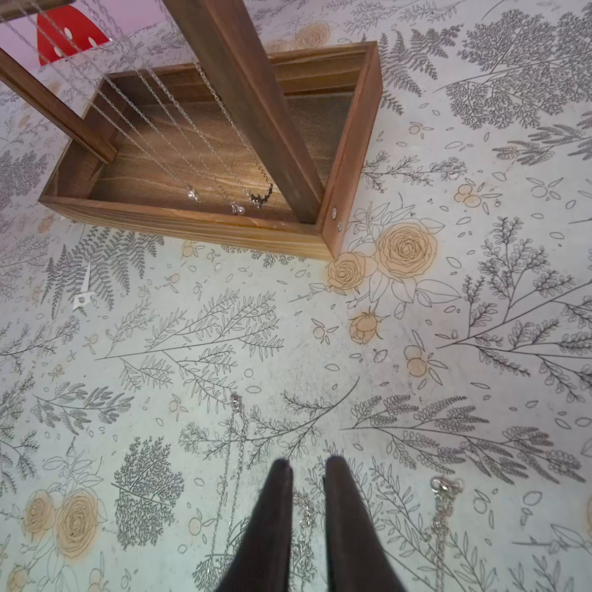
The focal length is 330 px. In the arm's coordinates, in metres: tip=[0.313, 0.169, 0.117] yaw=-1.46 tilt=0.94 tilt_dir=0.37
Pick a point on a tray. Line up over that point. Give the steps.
Tray: pixel (186, 225)
Spot straight below the gripper: (364, 470)
Gap right in the picture ≈ -0.116 m
Gap up in the picture ≈ 0.151 m
Picture right, in the arm's axes = (cos(yaw), sin(yaw)) = (cos(-1.46), sin(-1.46)) = (0.111, -0.994)
Picture up, in the arm's axes = (-sin(yaw), cos(yaw)) = (0.994, 0.111)
Move = gap right · picture right + gap up · picture up = -0.116 · (0.111, -0.994) + 0.151 · (0.994, 0.111) = (0.137, 0.132) m
Target = tip + move = (0.313, 0.169) + (0.137, 0.132) = (0.450, 0.301) m
Length of the move = √(0.137² + 0.132²) = 0.190 m
Already lined up (within 0.02 m)? 0.190 ≥ 0.02, so no
